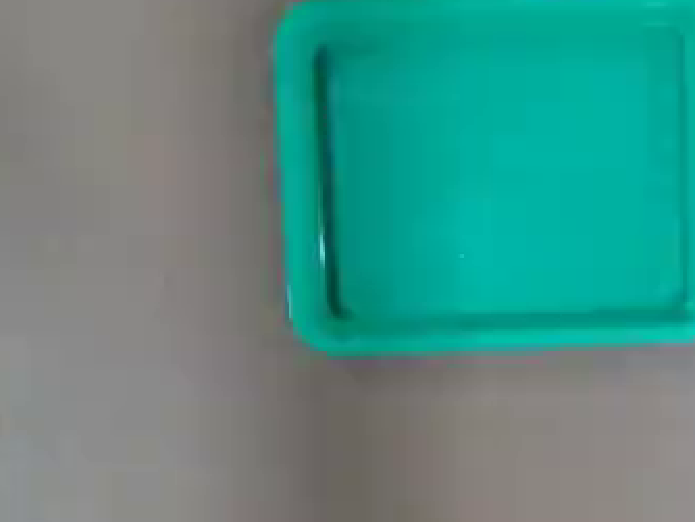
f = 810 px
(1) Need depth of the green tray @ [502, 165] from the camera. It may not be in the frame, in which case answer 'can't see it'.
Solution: 621 mm
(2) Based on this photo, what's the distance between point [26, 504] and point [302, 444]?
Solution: 238 mm
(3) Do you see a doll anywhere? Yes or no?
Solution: no
